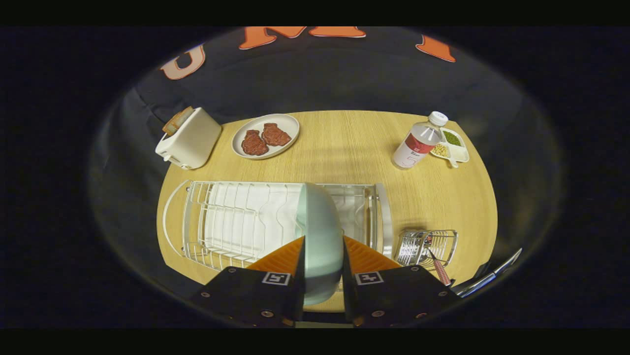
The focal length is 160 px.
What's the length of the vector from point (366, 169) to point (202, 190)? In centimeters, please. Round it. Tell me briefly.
From point (366, 169) to point (202, 190) it is 42 cm.
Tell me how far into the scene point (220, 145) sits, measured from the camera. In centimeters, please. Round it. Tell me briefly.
Measured from the camera, point (220, 145) is 42 cm away.
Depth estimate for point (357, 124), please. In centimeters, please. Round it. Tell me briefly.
In camera coordinates, point (357, 124) has a depth of 39 cm.
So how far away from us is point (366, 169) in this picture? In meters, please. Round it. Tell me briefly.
The camera sees point (366, 169) at a depth of 0.34 m.
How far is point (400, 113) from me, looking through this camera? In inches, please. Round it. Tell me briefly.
Measured from the camera, point (400, 113) is 16 in away.
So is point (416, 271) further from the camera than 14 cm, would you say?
No.
